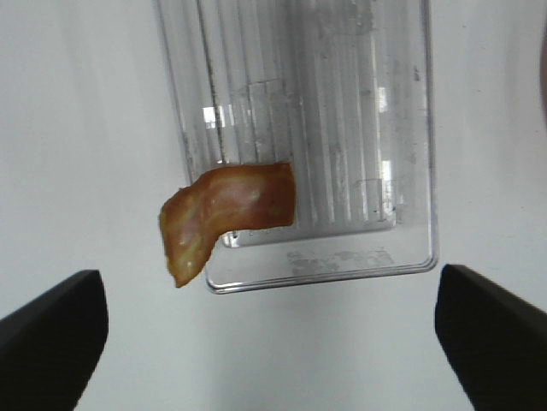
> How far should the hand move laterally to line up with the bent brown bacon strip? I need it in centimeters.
left: 2.0 cm
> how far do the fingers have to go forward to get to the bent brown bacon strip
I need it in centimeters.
14.8 cm
